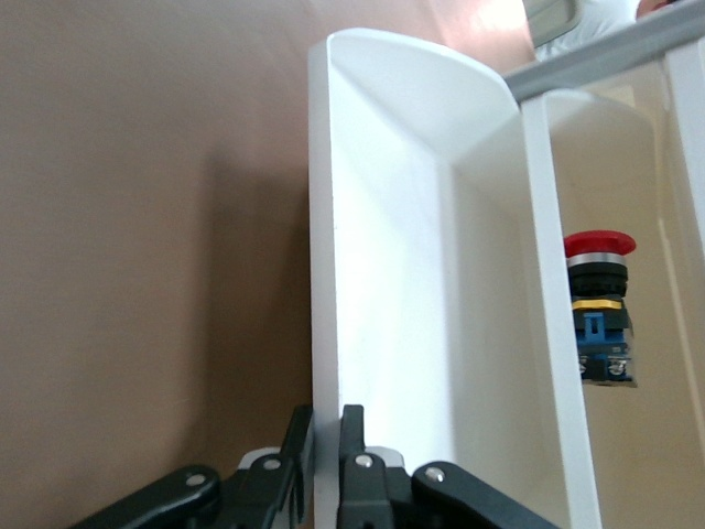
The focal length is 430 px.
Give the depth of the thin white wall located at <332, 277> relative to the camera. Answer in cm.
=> Somewhere near 16.0cm.
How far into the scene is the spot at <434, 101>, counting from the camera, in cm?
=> Approximately 22.9cm.
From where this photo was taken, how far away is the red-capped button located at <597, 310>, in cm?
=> Estimated at 21.4cm.
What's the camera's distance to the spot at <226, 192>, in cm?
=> Approximately 24.4cm.
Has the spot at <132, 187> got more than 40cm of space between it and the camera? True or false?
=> false
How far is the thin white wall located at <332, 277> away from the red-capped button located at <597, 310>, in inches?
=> They're about 5.6in apart.
